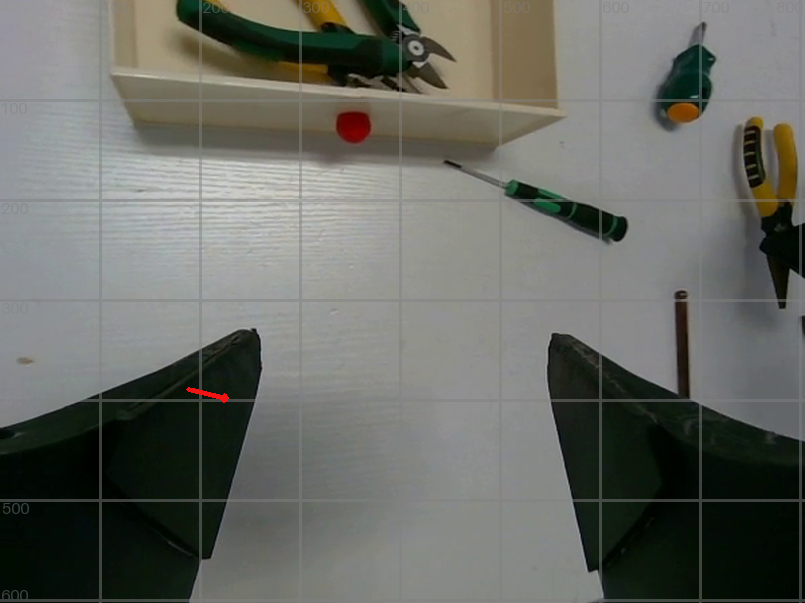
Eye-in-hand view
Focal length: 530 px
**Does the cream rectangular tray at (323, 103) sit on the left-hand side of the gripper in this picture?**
yep

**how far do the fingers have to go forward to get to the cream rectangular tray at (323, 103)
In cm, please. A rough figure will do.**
15

